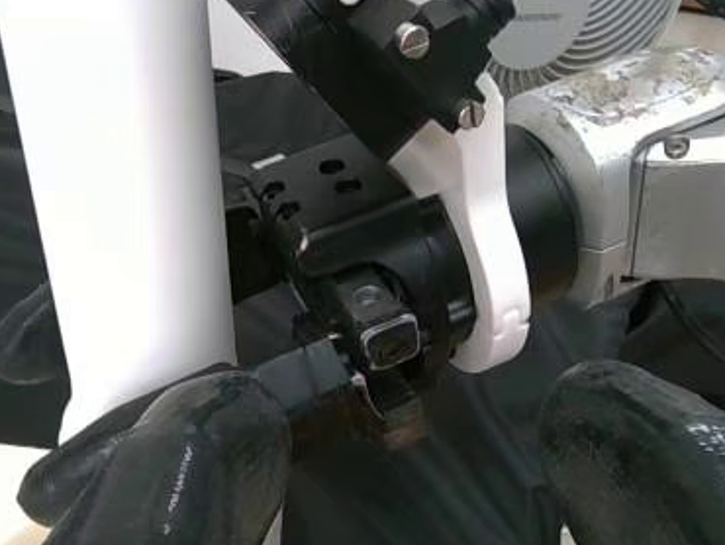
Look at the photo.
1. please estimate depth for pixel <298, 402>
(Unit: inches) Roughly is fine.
7 inches.
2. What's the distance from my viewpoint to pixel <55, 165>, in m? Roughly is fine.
0.16 meters.
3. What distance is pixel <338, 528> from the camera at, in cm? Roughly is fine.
26 centimeters.
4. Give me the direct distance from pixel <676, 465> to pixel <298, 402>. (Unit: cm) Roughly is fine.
11 centimeters.
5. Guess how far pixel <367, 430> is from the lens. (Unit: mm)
185 millimeters.
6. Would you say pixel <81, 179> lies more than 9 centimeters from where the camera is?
Yes.
